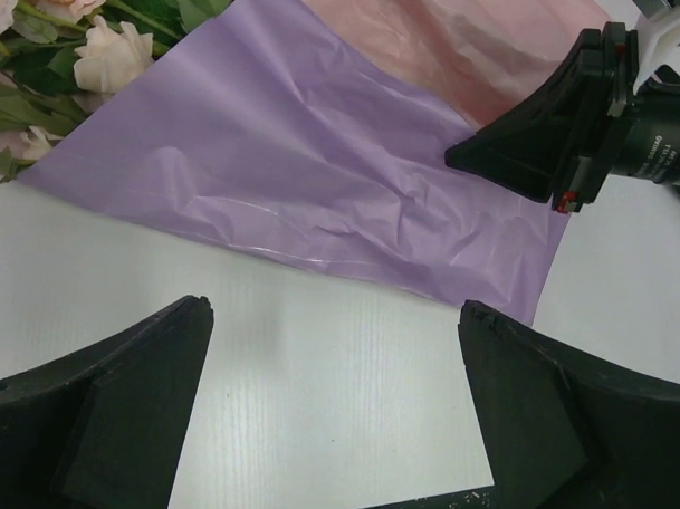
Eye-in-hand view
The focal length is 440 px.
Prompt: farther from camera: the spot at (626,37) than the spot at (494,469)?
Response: Yes

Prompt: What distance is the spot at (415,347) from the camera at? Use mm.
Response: Around 350 millimetres

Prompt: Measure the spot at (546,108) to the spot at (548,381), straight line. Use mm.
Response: Around 226 millimetres

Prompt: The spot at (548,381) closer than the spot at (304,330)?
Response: Yes

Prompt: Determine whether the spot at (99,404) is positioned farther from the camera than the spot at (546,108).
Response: No

